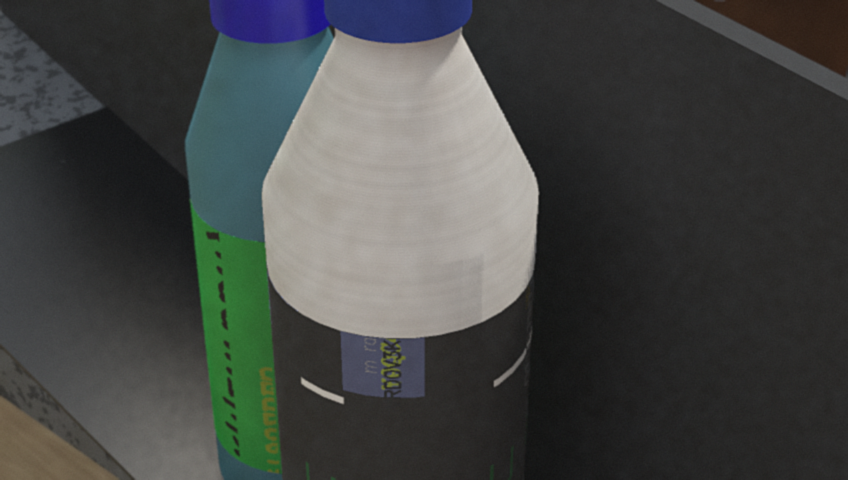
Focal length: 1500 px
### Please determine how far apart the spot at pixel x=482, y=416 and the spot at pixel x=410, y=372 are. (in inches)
In the real scene, the spot at pixel x=482, y=416 and the spot at pixel x=410, y=372 are separated by 1.0 inches, point to point.

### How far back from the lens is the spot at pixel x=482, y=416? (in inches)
The spot at pixel x=482, y=416 lies at roughly 13.2 inches from the camera.

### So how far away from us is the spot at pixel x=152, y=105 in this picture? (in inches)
The estimated depth of the spot at pixel x=152, y=105 from the camera is 22.7 inches.

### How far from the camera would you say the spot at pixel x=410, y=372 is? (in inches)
The camera sees the spot at pixel x=410, y=372 at a depth of 12.6 inches.

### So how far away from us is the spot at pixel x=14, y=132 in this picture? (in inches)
The spot at pixel x=14, y=132 sits 23.8 inches from the camera.

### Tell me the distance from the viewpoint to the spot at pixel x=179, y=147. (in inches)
The image puts the spot at pixel x=179, y=147 at a depth of 22.4 inches.

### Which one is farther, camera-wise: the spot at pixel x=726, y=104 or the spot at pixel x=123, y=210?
Comparing how far the spot at pixel x=726, y=104 and the spot at pixel x=123, y=210 are from the camera, the farther is the spot at pixel x=123, y=210.

